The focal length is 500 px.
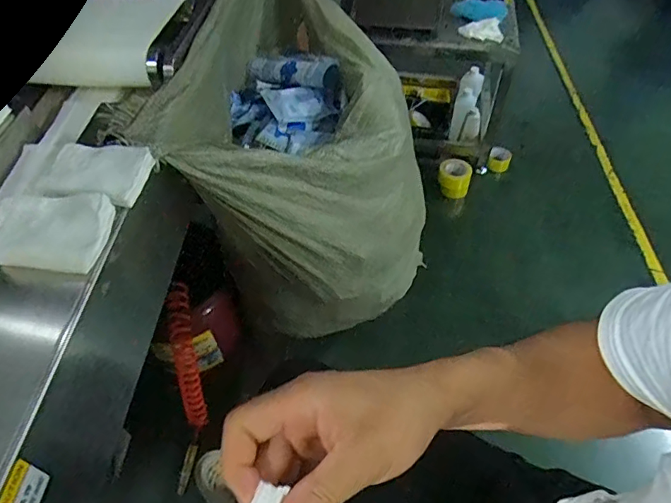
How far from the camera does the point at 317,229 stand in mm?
811

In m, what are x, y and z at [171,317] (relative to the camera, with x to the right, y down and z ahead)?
(-0.351, 0.141, 1.059)

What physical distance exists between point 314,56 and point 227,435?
898 millimetres

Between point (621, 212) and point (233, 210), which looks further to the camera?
point (621, 212)

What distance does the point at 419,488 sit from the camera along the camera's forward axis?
21.02 inches

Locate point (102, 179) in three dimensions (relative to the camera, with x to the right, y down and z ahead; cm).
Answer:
(-23.9, -7.4, 51.0)

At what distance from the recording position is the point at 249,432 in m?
0.292

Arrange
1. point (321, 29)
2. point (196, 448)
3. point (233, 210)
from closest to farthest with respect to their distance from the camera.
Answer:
point (233, 210), point (321, 29), point (196, 448)

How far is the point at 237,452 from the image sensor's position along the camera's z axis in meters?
0.288

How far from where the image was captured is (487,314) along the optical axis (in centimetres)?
167.5

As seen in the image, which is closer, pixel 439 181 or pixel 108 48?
pixel 108 48

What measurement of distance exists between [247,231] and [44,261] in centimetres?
32.8

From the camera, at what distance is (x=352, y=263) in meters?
0.908

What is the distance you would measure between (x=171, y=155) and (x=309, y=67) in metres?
0.501

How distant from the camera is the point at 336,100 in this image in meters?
0.991

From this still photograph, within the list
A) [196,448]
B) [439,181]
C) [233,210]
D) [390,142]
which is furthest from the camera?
[439,181]

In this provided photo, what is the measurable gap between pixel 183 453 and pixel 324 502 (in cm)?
103.9

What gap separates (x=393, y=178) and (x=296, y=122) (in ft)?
0.753

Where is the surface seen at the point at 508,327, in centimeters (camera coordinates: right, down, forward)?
(54.7, 24.0, 156.5)

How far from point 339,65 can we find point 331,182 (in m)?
0.319

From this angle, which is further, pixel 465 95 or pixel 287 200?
pixel 465 95

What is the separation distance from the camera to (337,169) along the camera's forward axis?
801mm

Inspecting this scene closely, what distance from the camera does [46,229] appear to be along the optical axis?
457mm
